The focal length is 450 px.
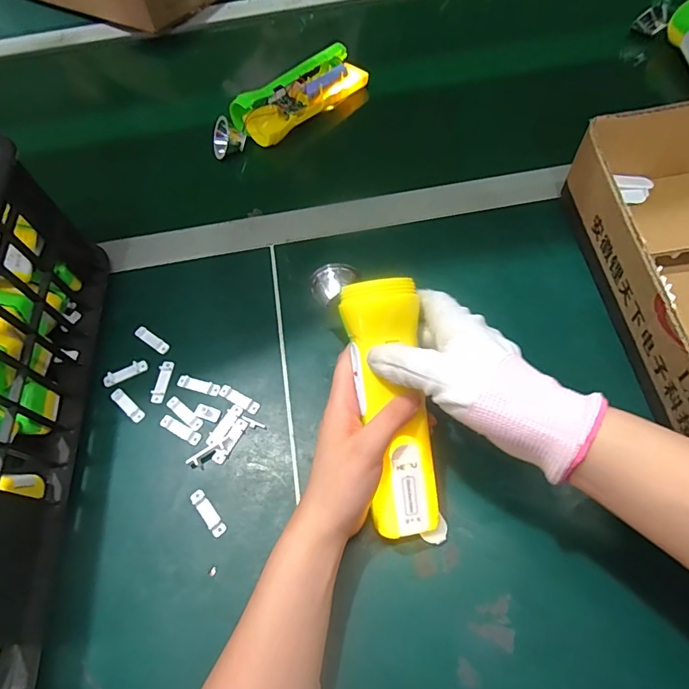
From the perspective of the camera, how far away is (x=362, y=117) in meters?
0.564

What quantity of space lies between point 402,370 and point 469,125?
39.3 cm

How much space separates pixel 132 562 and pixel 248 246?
0.287 m

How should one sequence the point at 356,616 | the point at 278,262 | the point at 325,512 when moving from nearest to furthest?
the point at 325,512, the point at 356,616, the point at 278,262

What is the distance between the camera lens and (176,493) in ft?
1.105

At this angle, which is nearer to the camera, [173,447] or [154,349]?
[173,447]

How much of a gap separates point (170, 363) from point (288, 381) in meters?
0.106

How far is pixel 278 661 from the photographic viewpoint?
244 millimetres

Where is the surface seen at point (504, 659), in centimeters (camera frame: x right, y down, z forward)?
(9.8, 19.3, 27.7)

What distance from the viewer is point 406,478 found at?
0.285 meters

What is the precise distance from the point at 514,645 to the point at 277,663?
0.481 ft

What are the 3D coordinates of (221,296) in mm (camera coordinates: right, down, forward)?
(-116, -45, 423)

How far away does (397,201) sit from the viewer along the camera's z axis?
462 millimetres

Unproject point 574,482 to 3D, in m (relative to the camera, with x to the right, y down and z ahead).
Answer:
(0.115, 0.069, 0.225)

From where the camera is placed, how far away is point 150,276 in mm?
441

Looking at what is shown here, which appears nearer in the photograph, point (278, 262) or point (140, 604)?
point (140, 604)

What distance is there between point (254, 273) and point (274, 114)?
0.220 meters

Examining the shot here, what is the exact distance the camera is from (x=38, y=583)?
30.7 centimetres

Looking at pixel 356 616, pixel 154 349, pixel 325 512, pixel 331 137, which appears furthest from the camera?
pixel 331 137

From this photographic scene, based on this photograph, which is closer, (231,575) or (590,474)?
(590,474)

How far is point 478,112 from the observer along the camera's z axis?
521mm

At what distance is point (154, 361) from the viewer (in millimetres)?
388

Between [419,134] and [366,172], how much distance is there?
7.6 cm
